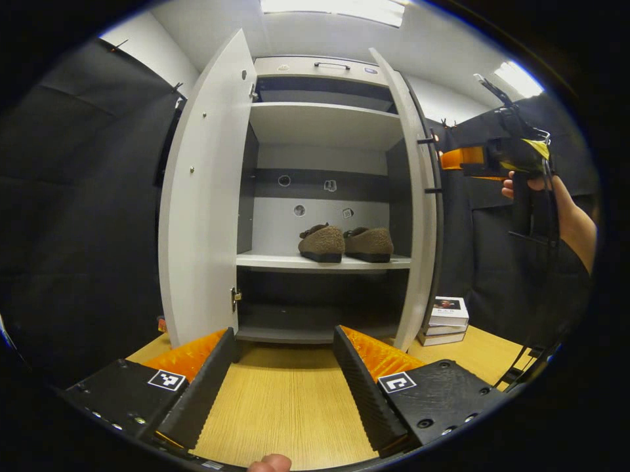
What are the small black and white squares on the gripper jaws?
Fiducial markers
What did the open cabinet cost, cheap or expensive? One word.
Unknown
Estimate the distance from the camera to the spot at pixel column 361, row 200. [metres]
The camera is separated from the spot at pixel column 361, row 200 by 0.728 m.
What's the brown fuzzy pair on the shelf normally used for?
Wearing on the feet
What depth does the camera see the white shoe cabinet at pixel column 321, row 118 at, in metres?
The white shoe cabinet at pixel column 321, row 118 appears at a camera distance of 0.492 m.
